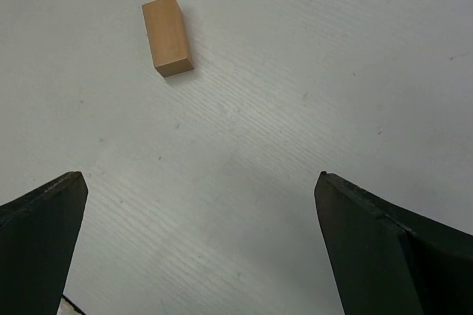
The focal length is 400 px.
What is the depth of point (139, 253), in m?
0.28
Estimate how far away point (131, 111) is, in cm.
29.7
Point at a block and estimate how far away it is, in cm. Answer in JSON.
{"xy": [162, 13], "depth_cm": 27.9}
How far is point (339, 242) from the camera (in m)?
0.12
